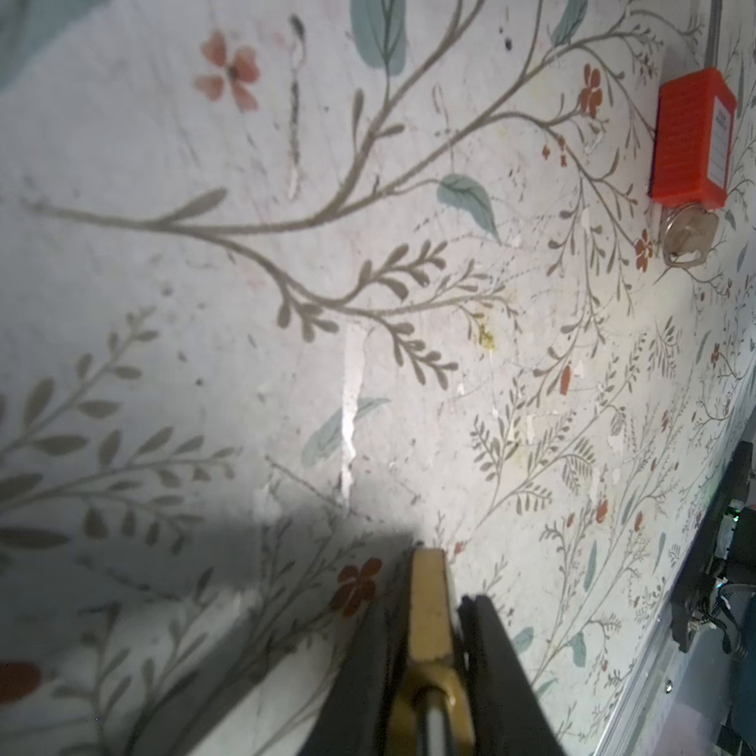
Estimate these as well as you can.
Query: The red padlock: nearer than 300 mm to the end effector's fingertips?
Result: yes
Query: How far is the lock displaced sideways from the gripper fingers? (in millimeters) Just the number. Use signs: + is right.
Result: 1
Query: Distance of the lock from the lens? (in millimeters) Just the number.
Result: 96
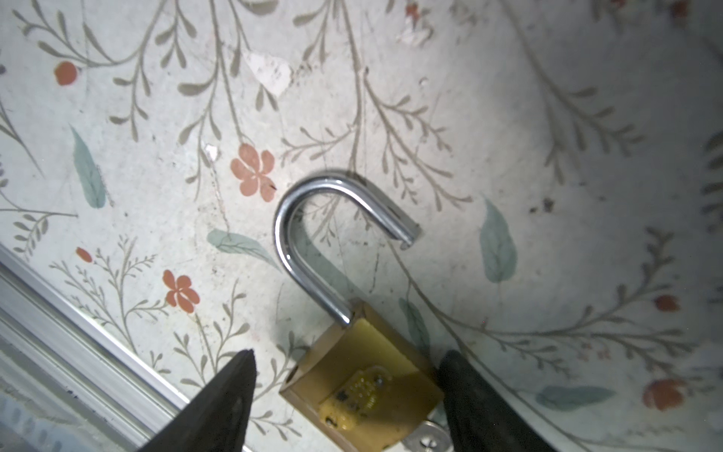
Query: The brass padlock at (363, 377): nearer than 30 mm to the end effector's fingertips?
Result: yes
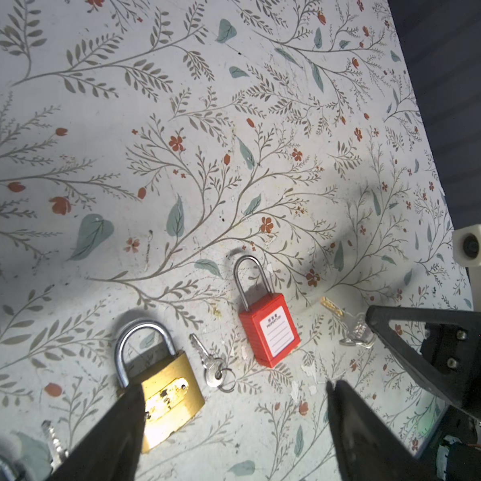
Query: The spare key at (210, 363): nearer than 250 mm to the end effector's fingertips?
Result: yes
